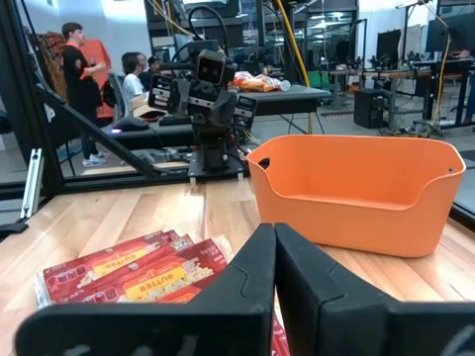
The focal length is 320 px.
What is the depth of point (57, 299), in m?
0.326
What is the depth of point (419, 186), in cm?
50.1
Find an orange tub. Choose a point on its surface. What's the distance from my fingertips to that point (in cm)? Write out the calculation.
Where the fingertips would meet: at (278, 234), depth: about 10.9 cm
Orange tub: at (359, 189), depth: about 55.2 cm
Ahead = object depth - fingertip depth = 55.2 - 10.9 = 44.3 cm
Right of the fingertips: about 18.4 cm
Down from the fingertips: about -0.2 cm
Distance = sqrt(ahead^2 + right^2 + down^2) = sqrt(44.3^2 + 18.4^2 + (-0.2)^2) = 48.0 cm
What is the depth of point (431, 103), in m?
3.879
